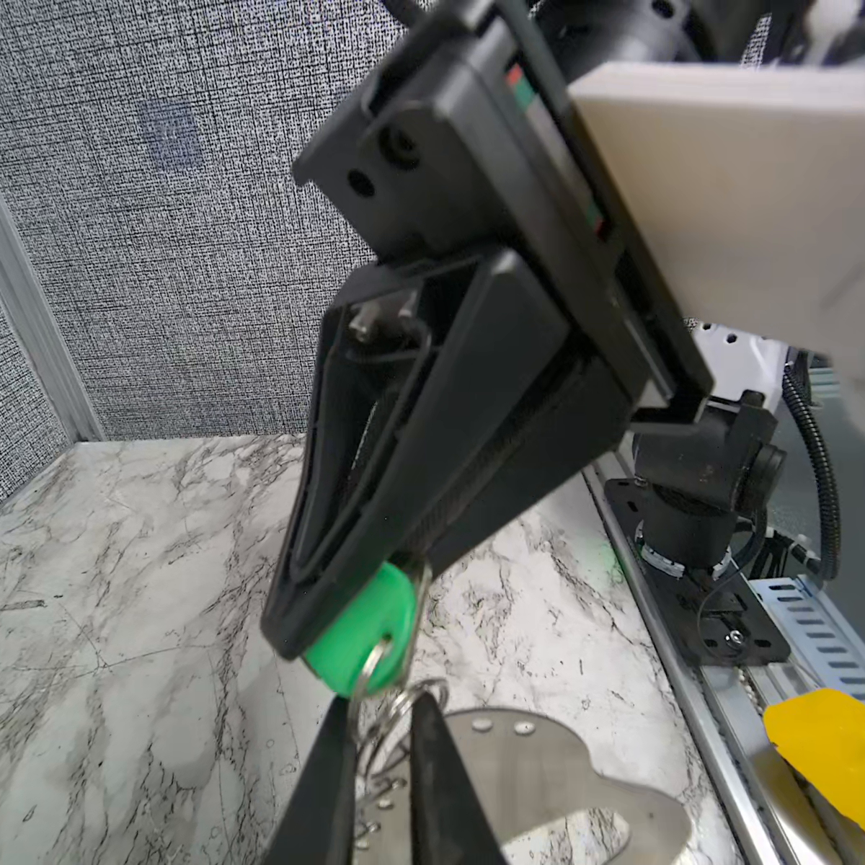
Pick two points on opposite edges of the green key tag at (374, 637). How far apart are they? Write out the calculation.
Physical size ~ 2.2 cm
Opposite edges: (330, 688), (415, 592)
Size in pixels = sqrt((415 - 330)**2 + (688 - 592)**2) = 128 px
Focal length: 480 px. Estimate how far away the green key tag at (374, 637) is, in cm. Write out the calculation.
Distance from the camera = focal length * physical size / size in pixels = 480 * 2.2 / 128 = 8.2 cm
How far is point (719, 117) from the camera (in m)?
0.062
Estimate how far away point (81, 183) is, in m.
0.612
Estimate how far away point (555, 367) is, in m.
0.093
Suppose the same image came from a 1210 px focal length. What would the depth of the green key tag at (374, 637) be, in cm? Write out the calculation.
Distance from the camera = focal length * physical size / size in pixels = 1210 * 2.2 / 128 = 20.8 cm
